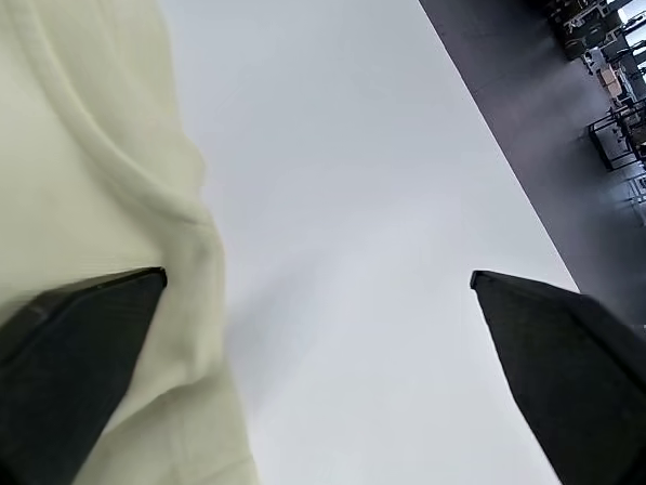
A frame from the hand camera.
Between the spot at pixel (346, 402) and the spot at pixel (58, 185), the one lying at greater depth is the spot at pixel (346, 402).
The Euclidean distance from the spot at pixel (390, 341) to the spot at pixel (235, 243) measures 8.8 centimetres.
The distance between the lens and the spot at pixel (235, 243) is 11.9 centimetres.
From the camera's viewpoint, the farther of the spot at pixel (179, 154) and the spot at pixel (390, 341) is the spot at pixel (390, 341).
The Euclidean distance from the spot at pixel (179, 154) to the spot at pixel (145, 458) measures 9.4 centimetres.
Between the spot at pixel (145, 458) and the spot at pixel (364, 323), the greater distance from the camera belongs to the spot at pixel (364, 323).
